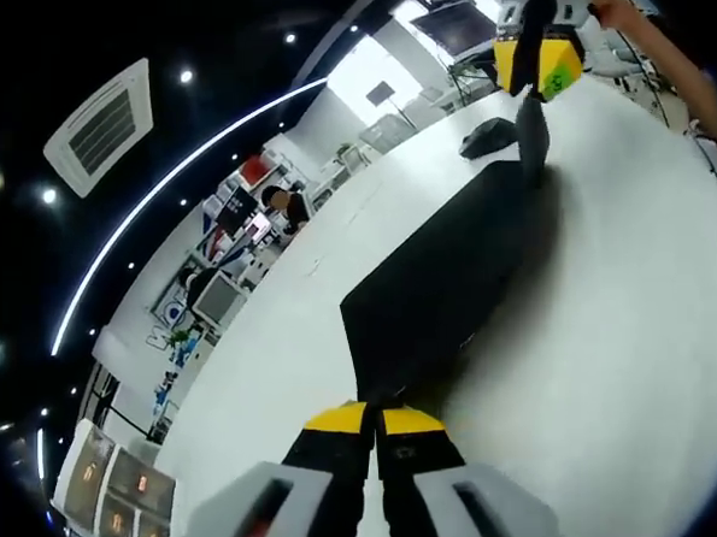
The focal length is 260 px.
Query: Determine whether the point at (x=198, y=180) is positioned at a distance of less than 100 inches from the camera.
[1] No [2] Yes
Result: 1
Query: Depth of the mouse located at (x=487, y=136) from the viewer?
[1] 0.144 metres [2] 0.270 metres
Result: 2
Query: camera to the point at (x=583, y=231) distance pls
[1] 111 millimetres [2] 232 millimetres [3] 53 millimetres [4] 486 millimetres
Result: 1
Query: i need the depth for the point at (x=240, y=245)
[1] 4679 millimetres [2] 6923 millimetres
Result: 1
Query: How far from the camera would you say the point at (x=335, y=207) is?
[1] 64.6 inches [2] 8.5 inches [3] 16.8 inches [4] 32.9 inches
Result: 4
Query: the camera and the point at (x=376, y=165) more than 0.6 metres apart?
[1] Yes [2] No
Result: 1
